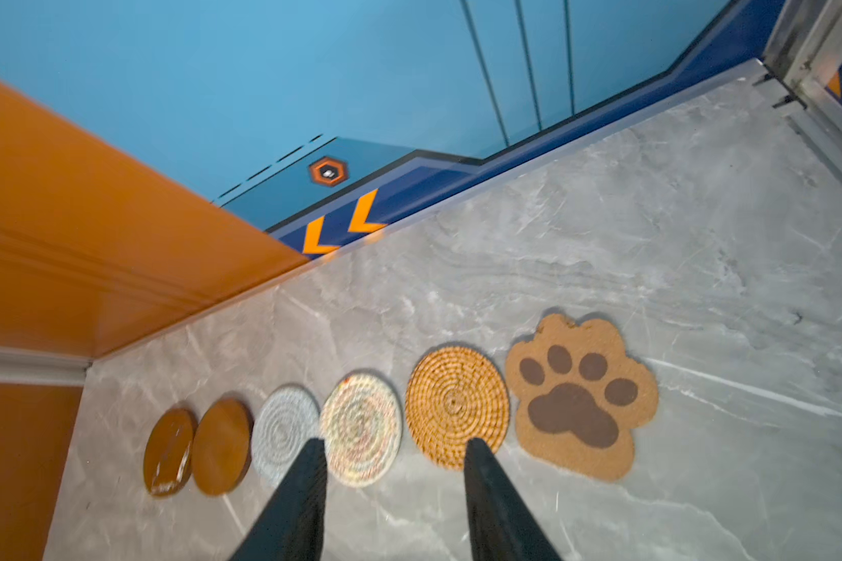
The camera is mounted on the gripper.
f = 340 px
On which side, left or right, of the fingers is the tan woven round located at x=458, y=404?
right

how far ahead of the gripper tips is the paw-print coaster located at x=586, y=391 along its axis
0.151m

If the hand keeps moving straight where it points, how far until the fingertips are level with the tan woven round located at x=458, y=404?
0.181m

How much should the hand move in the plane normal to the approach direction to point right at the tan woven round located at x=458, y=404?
0.060m right; 0.185m down

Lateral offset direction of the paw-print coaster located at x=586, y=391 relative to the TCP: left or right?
right

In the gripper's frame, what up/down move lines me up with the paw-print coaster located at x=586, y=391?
0.139m down

